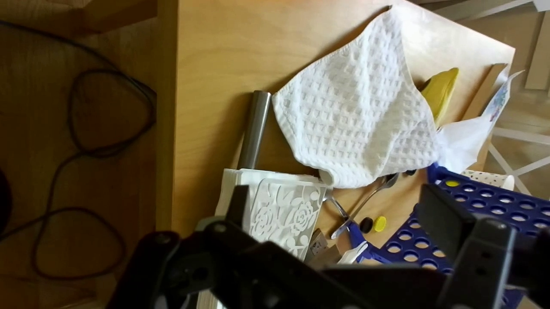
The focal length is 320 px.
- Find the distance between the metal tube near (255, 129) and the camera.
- 14.5in
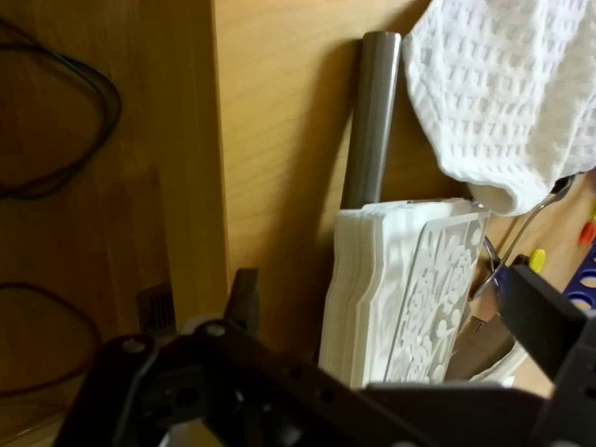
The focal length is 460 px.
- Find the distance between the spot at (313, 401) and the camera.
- 3.3in
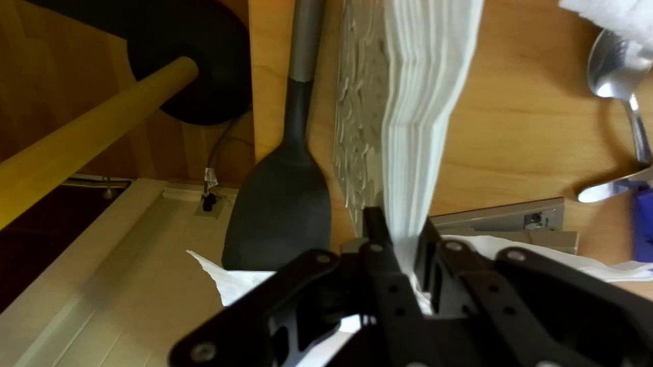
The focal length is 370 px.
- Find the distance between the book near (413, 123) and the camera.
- 4.8in
